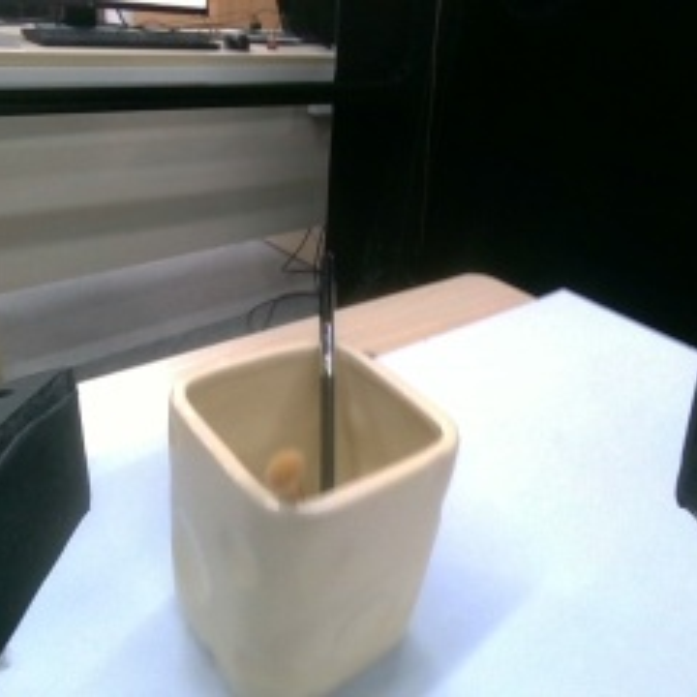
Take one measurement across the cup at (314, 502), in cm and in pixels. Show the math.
Actual size ≈ 9.6 cm
Edge pixels: (172, 502), (442, 502)
Size in the image = 442 - 172 = 270 px
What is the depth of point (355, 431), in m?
0.263
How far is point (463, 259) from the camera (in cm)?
147.9
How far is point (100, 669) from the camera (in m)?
0.244
